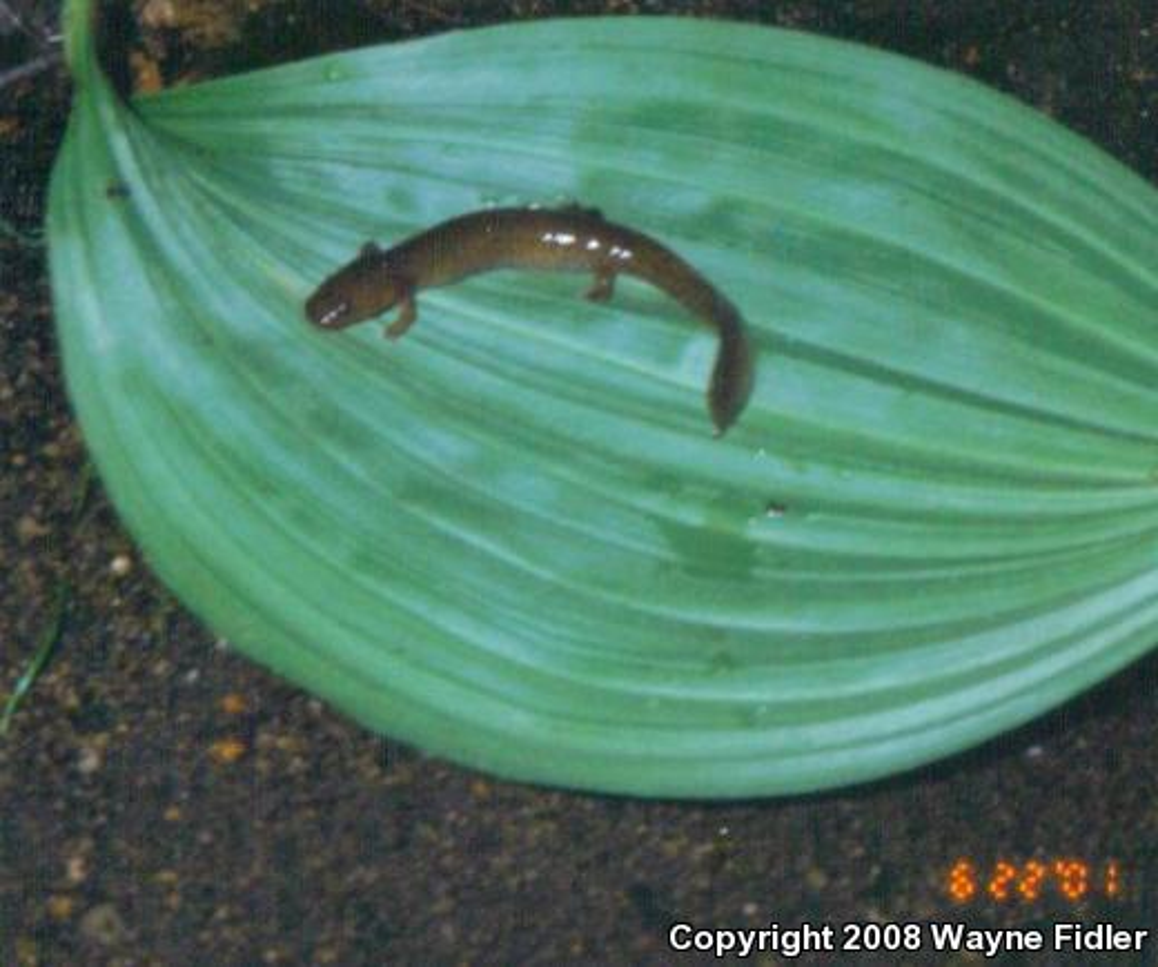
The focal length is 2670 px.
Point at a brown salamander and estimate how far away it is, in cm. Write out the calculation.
Location: (537, 250)
Opposite edges: (359, 255), (738, 313)
Apparent span = √((738 − 359)² + (313 − 255)²) = 383 px
Real span ≈ 7.4 cm
Depth = focal length × real span / apparent span = 2670 × 7.4 / 383 = 51.6 cm
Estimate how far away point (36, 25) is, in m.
0.629
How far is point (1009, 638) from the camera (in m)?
0.514
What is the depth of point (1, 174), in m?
0.622
